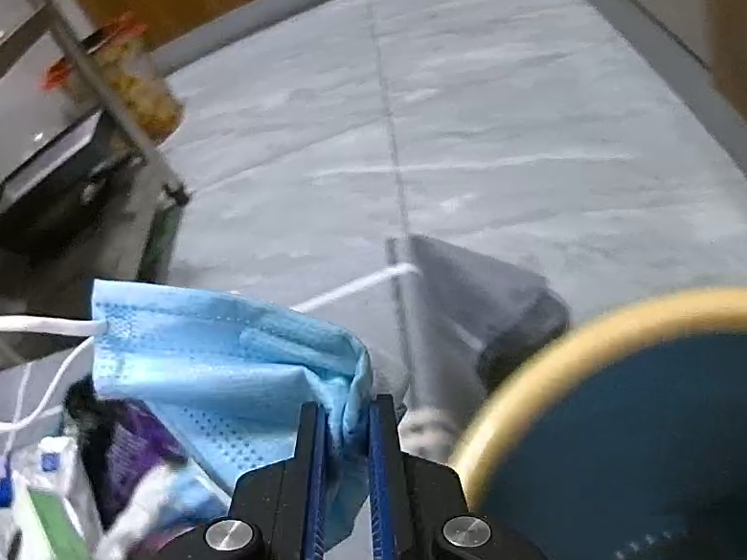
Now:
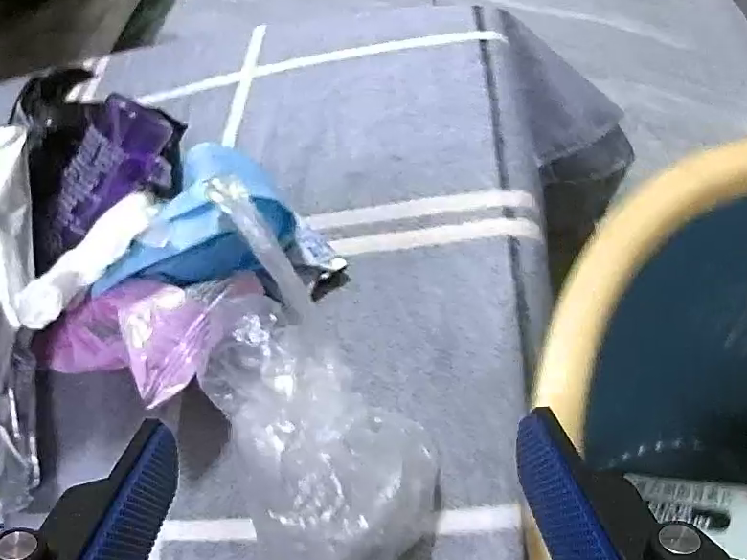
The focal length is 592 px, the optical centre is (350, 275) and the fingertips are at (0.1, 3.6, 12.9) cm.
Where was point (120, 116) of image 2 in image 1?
[137, 416]
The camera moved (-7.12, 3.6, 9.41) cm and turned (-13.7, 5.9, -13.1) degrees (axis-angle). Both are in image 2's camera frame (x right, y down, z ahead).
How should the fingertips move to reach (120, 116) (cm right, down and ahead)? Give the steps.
Match in image 1: (137, 416)
Lens distortion: too large to triangulate
Estimated depth ≈ 22.3 cm
Right of the camera ≈ -9.5 cm
Down from the camera ≈ -6.5 cm
Offset = (right, down, depth) − fingertips = (-9.5, -6.5, 22.3) − (0.1, 3.6, 12.9) = (-9.6, -10.1, 9.4) cm
If I closed now, would that point be between the fingertips? no
